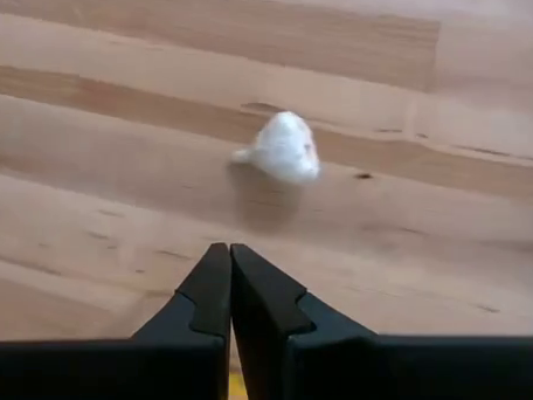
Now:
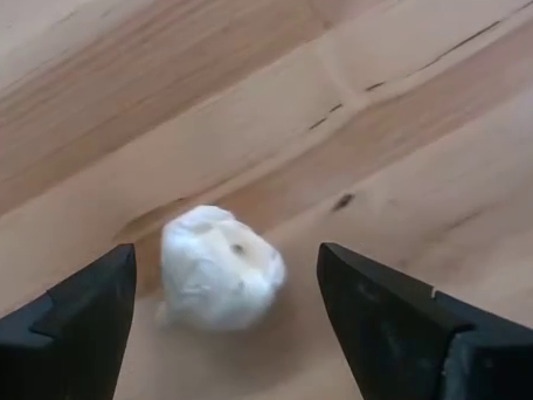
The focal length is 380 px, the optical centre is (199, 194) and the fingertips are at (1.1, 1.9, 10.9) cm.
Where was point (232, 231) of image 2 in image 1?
[305, 139]
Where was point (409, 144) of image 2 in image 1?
[417, 176]
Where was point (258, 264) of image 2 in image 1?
[311, 160]
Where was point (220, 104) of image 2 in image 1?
[342, 82]
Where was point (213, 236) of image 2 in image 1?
[300, 132]
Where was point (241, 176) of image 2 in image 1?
[324, 123]
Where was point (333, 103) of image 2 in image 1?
[397, 127]
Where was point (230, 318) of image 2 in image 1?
[283, 167]
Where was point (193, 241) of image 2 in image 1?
[292, 125]
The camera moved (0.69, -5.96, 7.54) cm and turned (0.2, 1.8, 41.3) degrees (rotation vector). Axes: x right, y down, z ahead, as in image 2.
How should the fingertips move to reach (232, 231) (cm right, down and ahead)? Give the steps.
In image 1: (305, 139)
Lens distortion: small
Corrected for the turn = (305, 139) rotated by (-0.2, -1.8, -41.3) degrees = (232, 89)
Parallax in y = 89 − 231 = -142 px
Pixels from centre = 89 − 194 = -105 px
Depth = (focal length × move down − pixels from centre × move ahead) / parallax = (380 × (-5.96) − (-105) × 7.54) / (-142) = (-2264.8 − (-791.7)) / (-142) = -1473.1 / (-142) = 10.4 cm
Right of the camera = (x − centre x) × depth / focal length = (232 − 199) × 10.4 / 380 = 0.9 cm
Down from the camera = (y − centre y) × depth / focal length = (231 − 194) × 10.4 / 380 = 1.0 cm
From the fingertips = (right, down, depth) − fingertips = (0.9, 1.0, 10.4) − (1.1, 1.9, 10.9) = (-0.2, -0.9, -0.5) cm
Would the fingertips close on that exact spot? yes
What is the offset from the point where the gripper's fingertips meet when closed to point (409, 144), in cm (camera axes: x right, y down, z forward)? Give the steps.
In image 1: (417, 176)
Lens distortion: small
Corrected for the turn = (417, 176) rotated by (-0.2, -1.8, -41.3) degrees = (338, 44)
Parallax in y = 44 − 144 = -100 px
Pixels from centre = 44 − 194 = -150 px
Depth = (focal length × move down − pixels from centre × move ahead) / parallax = (380 × (-5.96) − (-150) × 7.54) / (-100) = (-2264.8 − (-1131)) / (-100) = -1133.8 / (-100) = 11.3 cm
Right of the camera = (x − centre x) × depth / focal length = (409 − 199) × 11.3 / 380 = 6.2 cm
Down from the camera = (y − centre y) × depth / focal length = (144 − 194) × 11.3 / 380 = -1.5 cm
From the fingertips = (right, down, depth) − fingertips = (6.2, -1.5, 11.3) − (1.1, 1.9, 10.9) = (5.1, -3.4, 0.4) cm
Would the fingertips close on that exact spot? no
